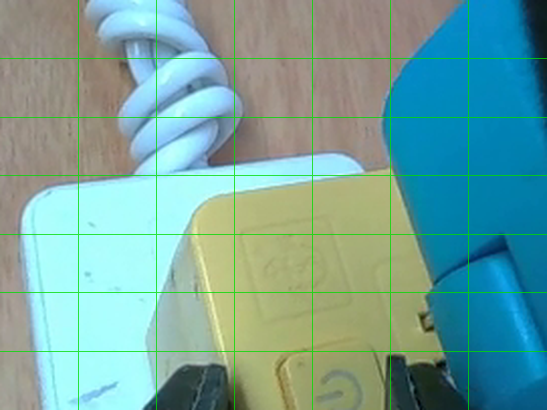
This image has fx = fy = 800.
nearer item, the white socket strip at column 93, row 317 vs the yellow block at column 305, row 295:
The yellow block
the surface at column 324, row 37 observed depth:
9.5 inches
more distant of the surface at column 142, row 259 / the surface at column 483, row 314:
The surface at column 142, row 259
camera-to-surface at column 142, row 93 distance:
7.3 inches
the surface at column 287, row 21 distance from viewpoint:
9.5 inches
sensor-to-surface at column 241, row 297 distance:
4.0 inches
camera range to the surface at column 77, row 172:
7.9 inches
